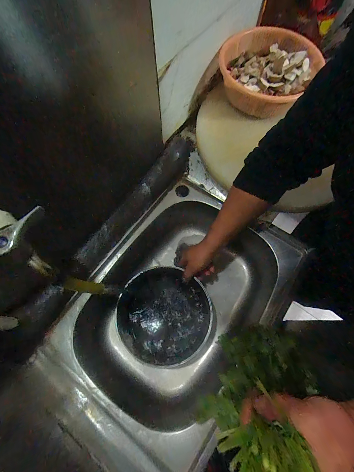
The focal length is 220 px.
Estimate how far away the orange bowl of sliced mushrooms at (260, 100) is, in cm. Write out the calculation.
Edges: (218, 63), (325, 63)
True size ~ 27.0 cm
Size in the image = 325 - 218 = 107 px
Depth = focal length * true size / size in the image = 220 * 27.0 / 107 = 55.5 cm
